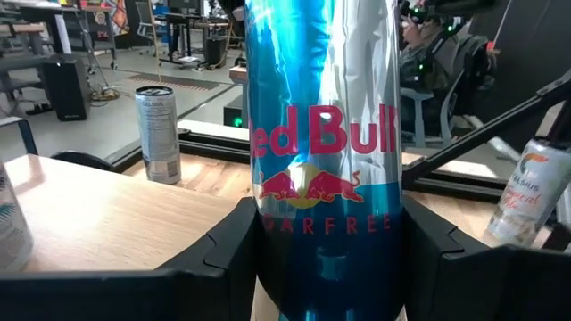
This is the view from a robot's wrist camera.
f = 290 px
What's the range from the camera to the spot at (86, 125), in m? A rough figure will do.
Around 2.86m.
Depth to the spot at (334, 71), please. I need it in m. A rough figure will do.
Around 0.08m.
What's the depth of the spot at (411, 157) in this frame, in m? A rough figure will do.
Around 0.66m.
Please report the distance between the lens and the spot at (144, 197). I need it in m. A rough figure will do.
Around 0.21m.
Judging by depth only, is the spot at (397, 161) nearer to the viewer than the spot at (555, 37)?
Yes.
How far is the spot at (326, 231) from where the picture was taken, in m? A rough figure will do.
Around 0.08m.
